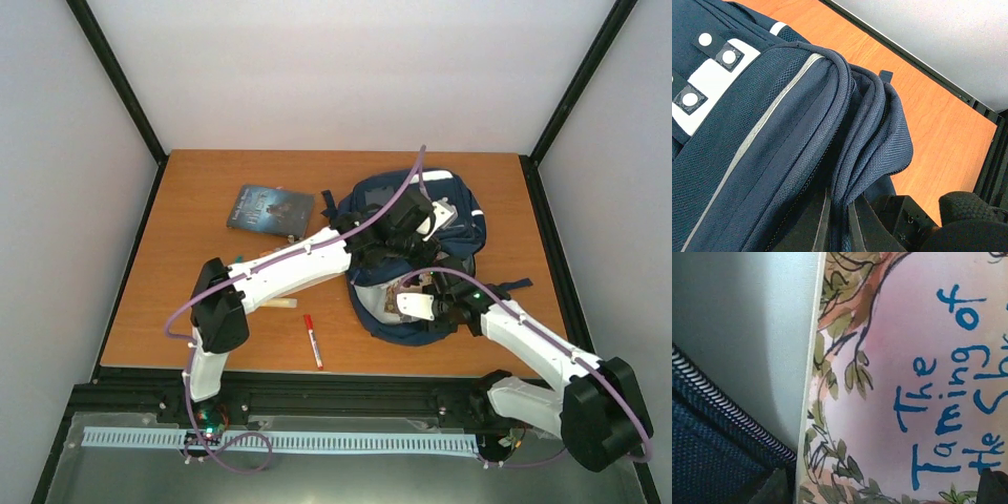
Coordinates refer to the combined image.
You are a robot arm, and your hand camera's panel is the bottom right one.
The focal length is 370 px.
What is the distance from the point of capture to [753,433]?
0.294 ft

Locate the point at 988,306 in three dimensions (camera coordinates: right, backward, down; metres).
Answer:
(0.042, -0.100, -0.020)

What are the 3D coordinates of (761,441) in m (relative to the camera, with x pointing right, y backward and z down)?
(-0.019, -0.092, 0.015)

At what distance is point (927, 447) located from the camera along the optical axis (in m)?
0.107

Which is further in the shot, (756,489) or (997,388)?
(997,388)

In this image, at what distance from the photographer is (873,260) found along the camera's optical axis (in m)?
0.089

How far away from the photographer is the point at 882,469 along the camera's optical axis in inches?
4.13

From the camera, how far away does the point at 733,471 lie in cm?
9.1

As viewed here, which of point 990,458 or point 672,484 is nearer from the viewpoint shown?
point 672,484

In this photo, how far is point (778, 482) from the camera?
9.4cm

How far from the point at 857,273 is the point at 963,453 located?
6.3cm

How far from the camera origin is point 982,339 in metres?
0.102

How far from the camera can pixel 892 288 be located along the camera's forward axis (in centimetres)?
9.2

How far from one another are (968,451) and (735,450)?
2.66 inches

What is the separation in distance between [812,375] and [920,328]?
0.101 feet

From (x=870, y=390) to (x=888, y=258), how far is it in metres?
0.034

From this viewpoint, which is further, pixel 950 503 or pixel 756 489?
pixel 950 503
